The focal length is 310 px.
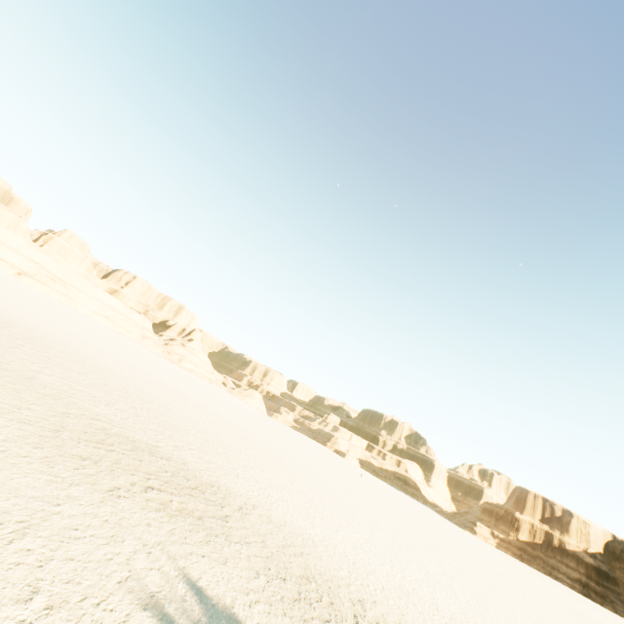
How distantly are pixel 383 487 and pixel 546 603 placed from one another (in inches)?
1587

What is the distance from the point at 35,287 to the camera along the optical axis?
66.1 metres

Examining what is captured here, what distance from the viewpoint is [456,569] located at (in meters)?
17.4

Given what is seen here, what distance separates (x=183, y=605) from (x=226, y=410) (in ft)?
113

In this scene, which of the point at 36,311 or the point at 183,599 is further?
the point at 36,311

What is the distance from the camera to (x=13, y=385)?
316 inches

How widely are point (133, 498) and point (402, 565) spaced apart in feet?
35.6

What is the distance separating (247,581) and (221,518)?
2130mm

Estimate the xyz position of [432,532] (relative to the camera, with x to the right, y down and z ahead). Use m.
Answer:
(11.46, 21.02, 29.70)

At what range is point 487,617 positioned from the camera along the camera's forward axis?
1123cm

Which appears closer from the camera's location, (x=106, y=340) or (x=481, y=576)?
(x=481, y=576)

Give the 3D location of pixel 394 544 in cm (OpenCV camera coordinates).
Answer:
(391, 1103, 1480)

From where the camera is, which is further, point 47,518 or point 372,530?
point 372,530

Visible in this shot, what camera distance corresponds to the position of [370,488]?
41.5m

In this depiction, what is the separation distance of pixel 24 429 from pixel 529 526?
9318cm

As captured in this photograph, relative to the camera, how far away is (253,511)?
873 cm

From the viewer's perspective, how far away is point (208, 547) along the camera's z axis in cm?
562

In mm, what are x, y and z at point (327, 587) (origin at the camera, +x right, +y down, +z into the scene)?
(322, 5876, 6656)

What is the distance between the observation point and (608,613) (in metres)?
49.9

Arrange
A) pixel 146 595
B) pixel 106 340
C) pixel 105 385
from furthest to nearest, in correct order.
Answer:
pixel 106 340 → pixel 105 385 → pixel 146 595

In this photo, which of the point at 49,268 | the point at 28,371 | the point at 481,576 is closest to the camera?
the point at 28,371

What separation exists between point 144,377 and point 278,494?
1749 centimetres

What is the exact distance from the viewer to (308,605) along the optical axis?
5559 mm
